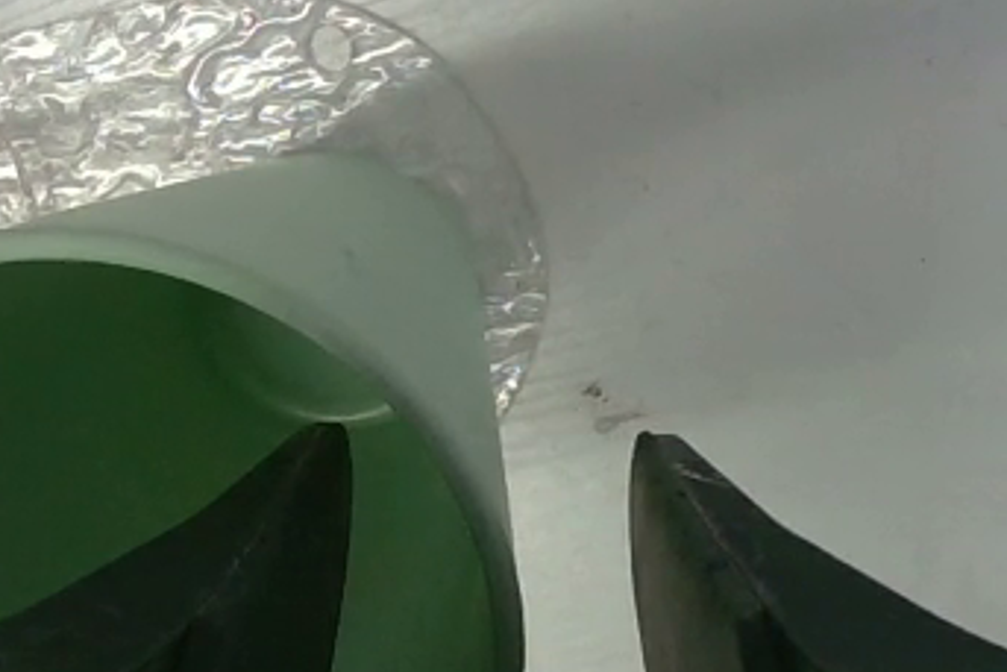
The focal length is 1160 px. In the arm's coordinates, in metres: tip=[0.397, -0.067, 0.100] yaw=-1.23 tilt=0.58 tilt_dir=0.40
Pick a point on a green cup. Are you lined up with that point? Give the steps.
Green cup: pixel (16, 403)
Going straight down, the gripper lands at: (509, 275)
Error right in the image ~ -0.069 m
Error up in the image ~ -0.001 m
Image right, in the arm's axes = (cos(yaw), sin(yaw)) = (cos(-1.23), sin(-1.23)) = (0.334, -0.942)
Image up, in the arm's axes = (-sin(yaw), cos(yaw)) = (0.942, 0.334)
Move = error right * image right + error up * image up = -0.069 * (0.334, -0.942) + (-0.001) * (0.942, 0.334) = (-0.024, 0.065) m
New position = tip + move = (0.397, -0.067) + (-0.024, 0.065) = (0.373, -0.002) m
Length of the move = sqrt((-0.024)**2 + 0.065**2) = 0.069 m
Lined up (within 0.02 m)? 0.069 >= 0.02, so no
